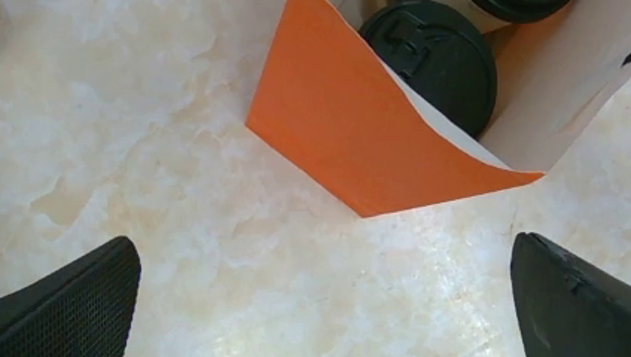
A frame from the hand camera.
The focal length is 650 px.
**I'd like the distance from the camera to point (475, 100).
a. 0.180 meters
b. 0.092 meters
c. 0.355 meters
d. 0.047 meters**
c

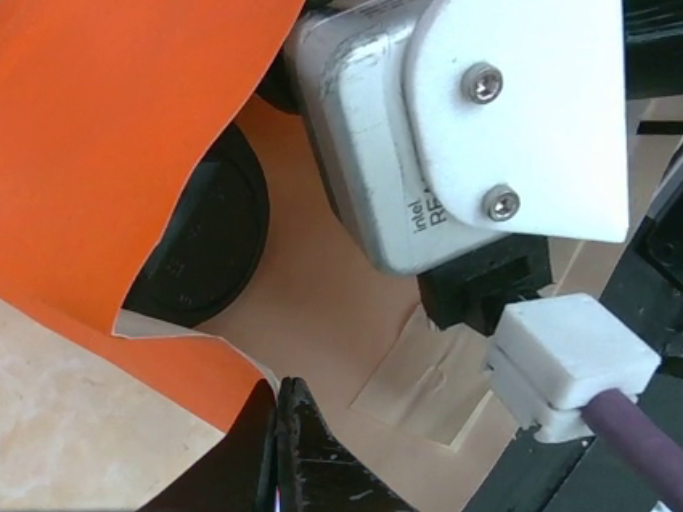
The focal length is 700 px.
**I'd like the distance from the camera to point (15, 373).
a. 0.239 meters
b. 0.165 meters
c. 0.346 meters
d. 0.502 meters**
c

